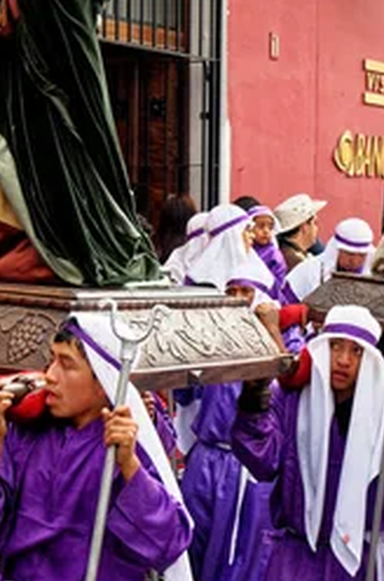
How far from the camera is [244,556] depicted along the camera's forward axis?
26.1ft

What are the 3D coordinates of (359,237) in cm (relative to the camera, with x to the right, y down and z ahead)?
(98, -31, 1016)

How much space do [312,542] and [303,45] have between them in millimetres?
7245

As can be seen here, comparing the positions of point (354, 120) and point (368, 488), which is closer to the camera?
point (368, 488)

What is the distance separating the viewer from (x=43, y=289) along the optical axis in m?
5.08

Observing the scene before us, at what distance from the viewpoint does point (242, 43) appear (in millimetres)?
11654

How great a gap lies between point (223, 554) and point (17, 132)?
3.19 metres

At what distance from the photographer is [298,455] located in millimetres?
5638

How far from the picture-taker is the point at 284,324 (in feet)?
21.8

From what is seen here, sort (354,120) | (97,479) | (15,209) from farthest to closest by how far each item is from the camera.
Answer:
(354,120) → (15,209) → (97,479)

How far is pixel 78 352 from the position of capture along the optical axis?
4.33 m

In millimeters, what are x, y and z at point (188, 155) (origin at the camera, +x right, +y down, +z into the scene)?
(-23, -886, 11412)

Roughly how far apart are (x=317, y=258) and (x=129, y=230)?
5114 mm

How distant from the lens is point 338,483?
560cm

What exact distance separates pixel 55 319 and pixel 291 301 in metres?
5.03

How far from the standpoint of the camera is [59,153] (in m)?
5.34

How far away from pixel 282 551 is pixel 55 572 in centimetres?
151

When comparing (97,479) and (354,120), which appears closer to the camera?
(97,479)

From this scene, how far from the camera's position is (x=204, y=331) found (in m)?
5.16

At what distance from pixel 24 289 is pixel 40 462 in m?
0.84

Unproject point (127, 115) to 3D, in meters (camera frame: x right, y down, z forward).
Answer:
(-0.41, -1.12, 11.15)

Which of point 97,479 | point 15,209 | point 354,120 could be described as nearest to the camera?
point 97,479

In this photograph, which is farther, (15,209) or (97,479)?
(15,209)
